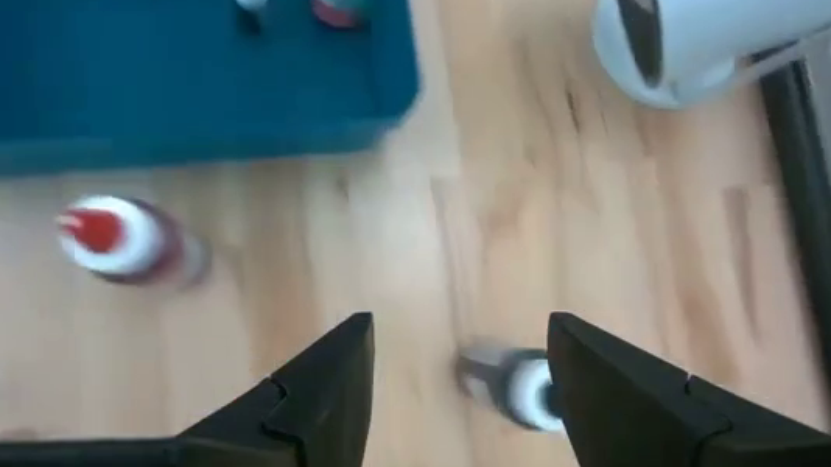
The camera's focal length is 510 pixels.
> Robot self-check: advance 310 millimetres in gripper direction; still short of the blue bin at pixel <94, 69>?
no
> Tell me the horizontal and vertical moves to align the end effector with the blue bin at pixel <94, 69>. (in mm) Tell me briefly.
Translate 190 millimetres left and 48 millimetres up.
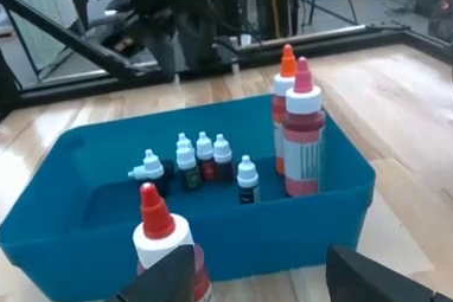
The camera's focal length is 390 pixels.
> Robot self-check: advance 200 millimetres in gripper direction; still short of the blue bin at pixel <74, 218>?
yes
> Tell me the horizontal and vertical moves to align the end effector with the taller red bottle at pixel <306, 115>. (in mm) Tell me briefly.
Translate 53 millimetres right and 7 millimetres up.
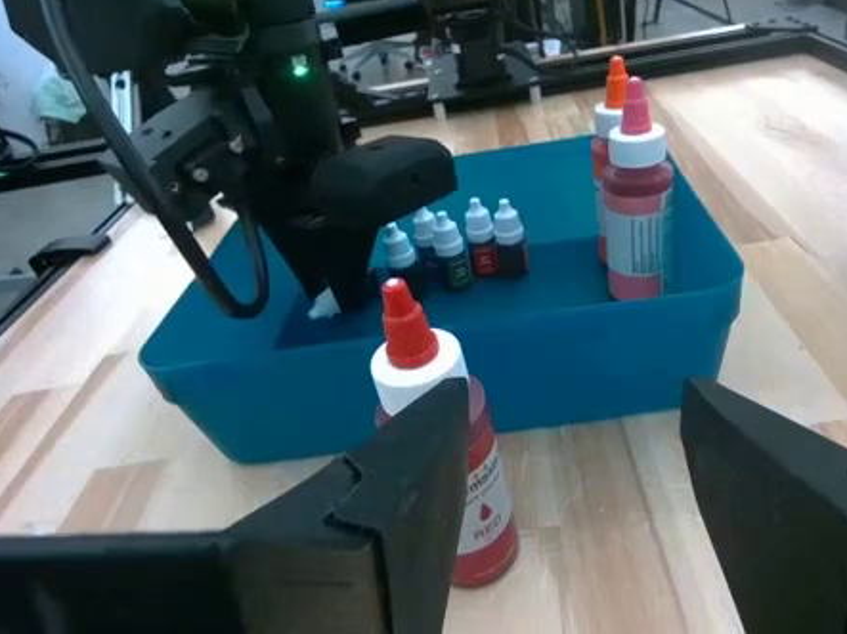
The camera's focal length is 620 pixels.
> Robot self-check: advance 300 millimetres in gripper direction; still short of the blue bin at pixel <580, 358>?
no
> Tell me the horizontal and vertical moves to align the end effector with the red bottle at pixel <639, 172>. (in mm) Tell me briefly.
Translate 48 millimetres right and 5 millimetres up.
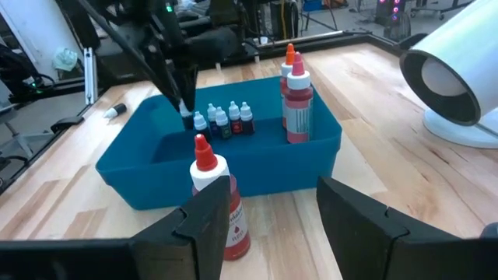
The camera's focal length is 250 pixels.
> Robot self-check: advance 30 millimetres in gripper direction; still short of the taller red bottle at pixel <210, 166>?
yes
